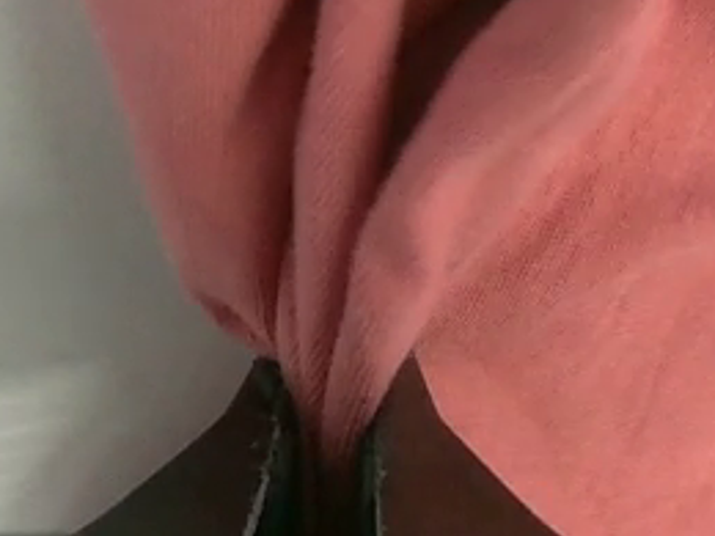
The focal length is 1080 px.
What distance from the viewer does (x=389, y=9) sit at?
0.126 m

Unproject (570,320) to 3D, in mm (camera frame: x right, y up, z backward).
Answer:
(33, -8, -167)

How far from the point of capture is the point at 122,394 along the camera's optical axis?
0.161m

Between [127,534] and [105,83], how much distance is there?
0.230 ft

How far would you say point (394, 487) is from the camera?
0.095 meters

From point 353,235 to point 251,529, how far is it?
4.6 centimetres

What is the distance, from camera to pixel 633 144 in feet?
0.515

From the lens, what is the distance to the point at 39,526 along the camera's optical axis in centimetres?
16.8

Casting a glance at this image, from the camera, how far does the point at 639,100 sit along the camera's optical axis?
0.155 metres

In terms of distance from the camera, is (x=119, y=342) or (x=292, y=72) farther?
(x=119, y=342)

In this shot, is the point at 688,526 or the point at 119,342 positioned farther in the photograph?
the point at 688,526

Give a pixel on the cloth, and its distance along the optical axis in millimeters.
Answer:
[680,83], 157 millimeters

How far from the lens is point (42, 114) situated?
0.135m

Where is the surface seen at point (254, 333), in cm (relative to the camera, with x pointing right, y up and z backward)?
(-1.3, -0.8, -13.7)

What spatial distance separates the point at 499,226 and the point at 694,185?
0.120ft

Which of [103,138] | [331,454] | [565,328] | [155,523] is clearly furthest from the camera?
[565,328]

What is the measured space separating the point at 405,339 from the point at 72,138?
0.051 meters

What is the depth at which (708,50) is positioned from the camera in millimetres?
156
